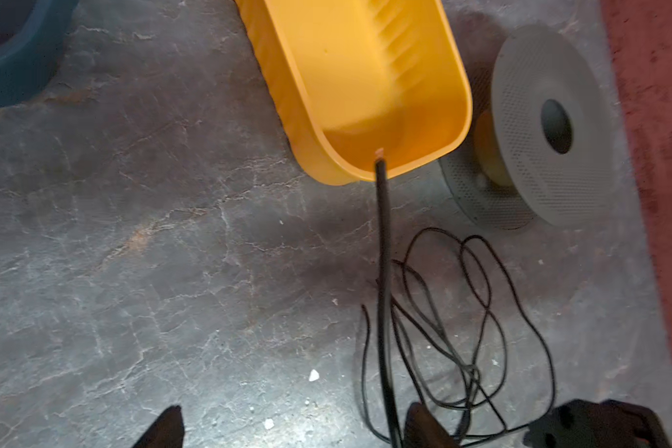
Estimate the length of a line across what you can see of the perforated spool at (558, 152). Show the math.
True size: about 19.2 cm
Edge pixels: (532, 25), (573, 224)
Size in the image = sqrt((573 - 532)^2 + (224 - 25)^2) = 203 px
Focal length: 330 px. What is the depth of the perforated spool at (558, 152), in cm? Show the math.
Depth = focal length * true size / size in the image = 330 * 19.2 / 203 = 31.2 cm
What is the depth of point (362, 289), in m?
0.301
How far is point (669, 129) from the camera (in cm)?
52.7
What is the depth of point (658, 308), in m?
0.512
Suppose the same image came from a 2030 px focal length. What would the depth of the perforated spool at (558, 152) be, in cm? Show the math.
Depth = focal length * true size / size in the image = 2030 * 19.2 / 203 = 192.0 cm
